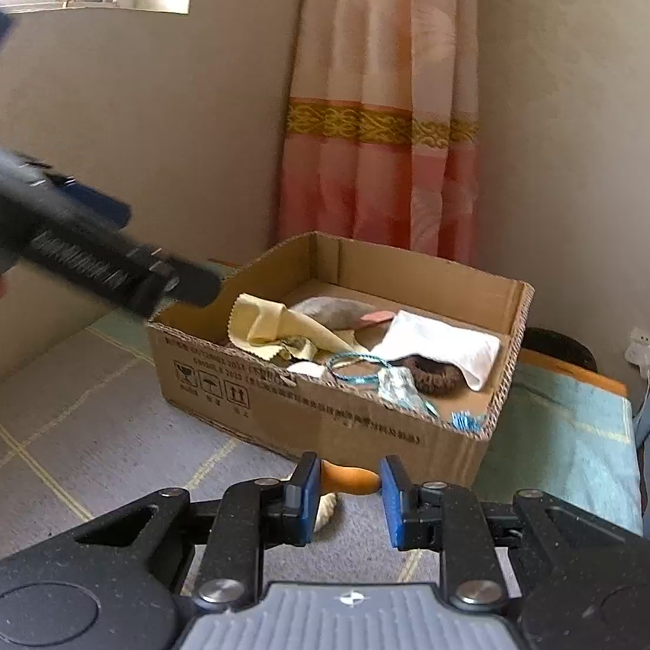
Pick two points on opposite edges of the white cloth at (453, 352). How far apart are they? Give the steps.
Real size ~ 10.5 cm
Edges: (388, 329), (492, 366)
Apparent size = sqrt((492 - 388)**2 + (366 - 329)**2) = 110 px
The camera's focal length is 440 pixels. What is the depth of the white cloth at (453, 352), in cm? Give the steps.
Depth = focal length * real size / apparent size = 440 * 10.5 / 110 = 42.0 cm
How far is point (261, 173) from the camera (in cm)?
68.9
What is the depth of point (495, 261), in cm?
106.5
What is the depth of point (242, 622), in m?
0.050
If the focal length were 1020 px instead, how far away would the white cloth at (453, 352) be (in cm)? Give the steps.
Depth = focal length * real size / apparent size = 1020 * 10.5 / 110 = 97.4 cm
